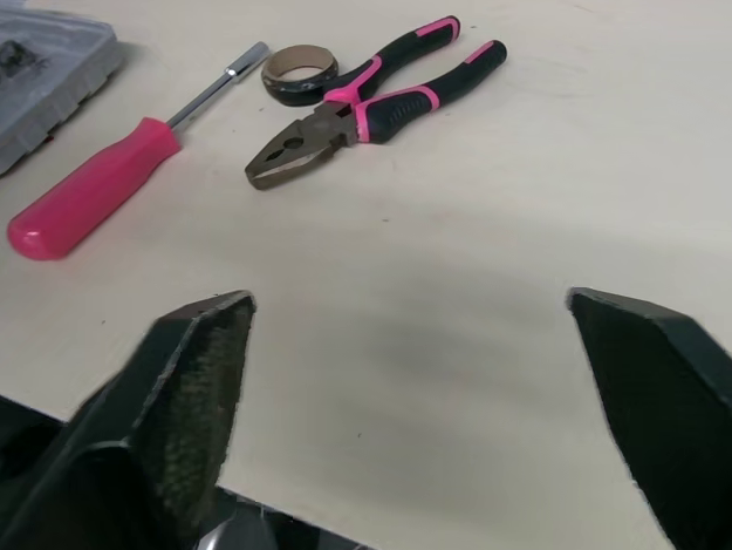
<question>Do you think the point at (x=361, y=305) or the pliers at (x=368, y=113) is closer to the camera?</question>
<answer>the point at (x=361, y=305)</answer>
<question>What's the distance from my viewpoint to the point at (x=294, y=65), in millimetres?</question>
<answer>268 millimetres</answer>
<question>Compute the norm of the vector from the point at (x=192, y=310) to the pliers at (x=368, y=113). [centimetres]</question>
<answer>16.4 centimetres</answer>
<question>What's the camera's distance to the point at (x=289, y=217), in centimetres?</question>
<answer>20.4 centimetres</answer>
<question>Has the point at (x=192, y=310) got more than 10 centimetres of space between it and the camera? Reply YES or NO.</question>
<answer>NO</answer>
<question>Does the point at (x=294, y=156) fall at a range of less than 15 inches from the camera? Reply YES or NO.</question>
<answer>YES</answer>
